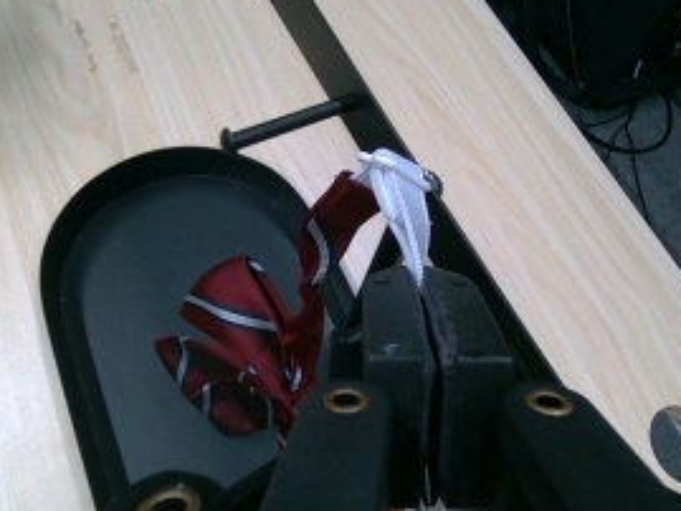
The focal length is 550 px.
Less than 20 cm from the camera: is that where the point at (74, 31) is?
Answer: no
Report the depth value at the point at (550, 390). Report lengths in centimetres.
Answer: 7.1 cm
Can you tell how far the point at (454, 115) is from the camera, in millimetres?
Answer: 432 mm
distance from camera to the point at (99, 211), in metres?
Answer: 0.340 m
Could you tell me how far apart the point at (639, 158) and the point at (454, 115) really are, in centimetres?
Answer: 117.9 cm
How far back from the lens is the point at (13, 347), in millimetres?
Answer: 302 mm
